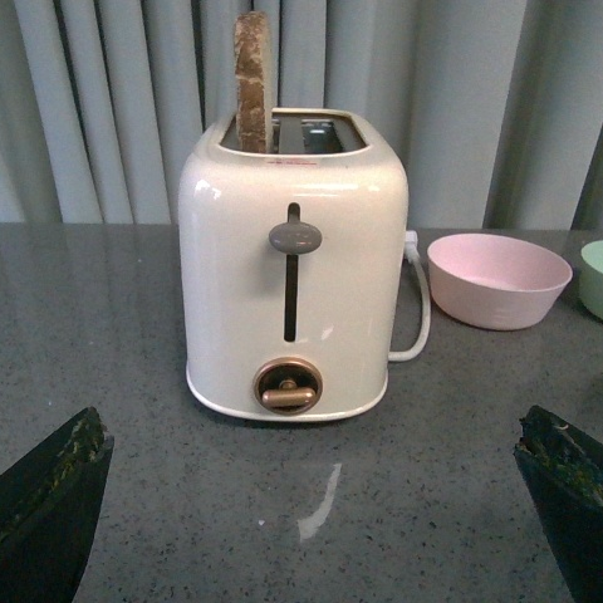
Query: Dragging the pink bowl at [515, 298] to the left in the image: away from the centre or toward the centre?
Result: toward the centre
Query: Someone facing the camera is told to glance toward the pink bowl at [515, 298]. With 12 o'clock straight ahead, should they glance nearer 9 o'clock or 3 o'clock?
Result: 9 o'clock
